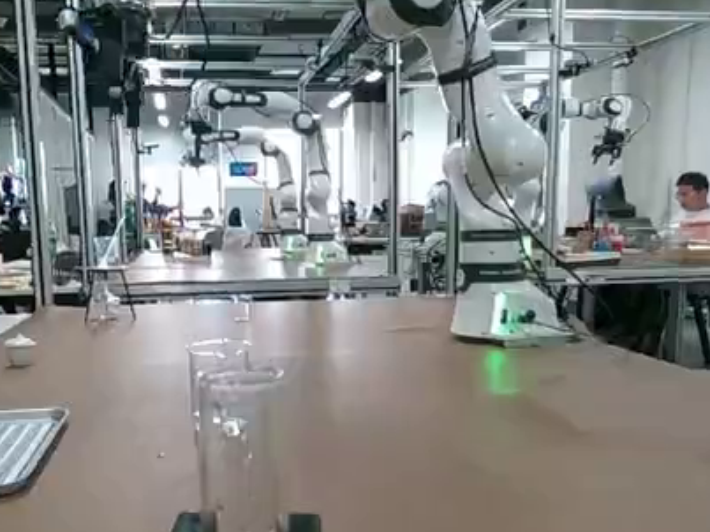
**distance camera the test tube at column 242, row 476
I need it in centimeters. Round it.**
Roughly 14 cm.

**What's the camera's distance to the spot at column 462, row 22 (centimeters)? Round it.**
Roughly 114 cm.

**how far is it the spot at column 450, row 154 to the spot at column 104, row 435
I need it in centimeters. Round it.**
Roughly 87 cm.

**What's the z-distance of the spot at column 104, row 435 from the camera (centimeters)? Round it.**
Roughly 74 cm.

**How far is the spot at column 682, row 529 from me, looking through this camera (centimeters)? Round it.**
Roughly 53 cm.

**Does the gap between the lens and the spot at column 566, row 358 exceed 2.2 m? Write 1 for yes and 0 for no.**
0

